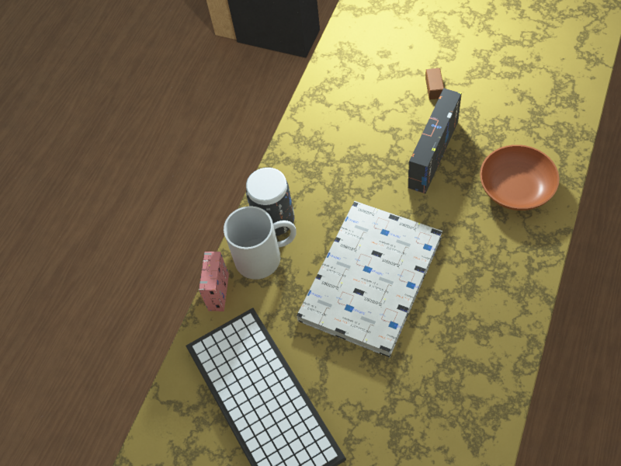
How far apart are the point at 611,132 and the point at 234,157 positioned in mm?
1162

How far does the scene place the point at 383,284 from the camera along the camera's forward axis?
4.375 feet

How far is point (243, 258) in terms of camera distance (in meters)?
1.32

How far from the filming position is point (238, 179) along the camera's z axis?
2432 mm

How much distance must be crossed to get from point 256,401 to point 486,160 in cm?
59.5

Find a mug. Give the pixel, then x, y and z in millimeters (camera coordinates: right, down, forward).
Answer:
(253, 233), at (-102, 1, 1404)

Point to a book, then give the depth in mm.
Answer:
(370, 278), 1341 mm

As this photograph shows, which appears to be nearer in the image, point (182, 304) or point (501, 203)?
point (501, 203)

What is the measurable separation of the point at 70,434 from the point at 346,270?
1.10m

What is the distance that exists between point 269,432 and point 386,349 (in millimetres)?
229

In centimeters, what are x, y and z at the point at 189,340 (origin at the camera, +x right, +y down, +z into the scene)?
(-20.5, 18.3, 133.6)

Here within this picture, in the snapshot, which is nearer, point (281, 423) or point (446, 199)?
point (281, 423)

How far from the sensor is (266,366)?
50.53 inches

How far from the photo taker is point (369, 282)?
4.390 feet

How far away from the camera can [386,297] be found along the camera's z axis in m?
1.32

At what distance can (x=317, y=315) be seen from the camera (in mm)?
1315

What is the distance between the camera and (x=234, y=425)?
124.1cm

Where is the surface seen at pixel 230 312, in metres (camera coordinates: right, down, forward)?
(-0.138, 0.137, 1.356)

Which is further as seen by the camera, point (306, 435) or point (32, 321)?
point (32, 321)
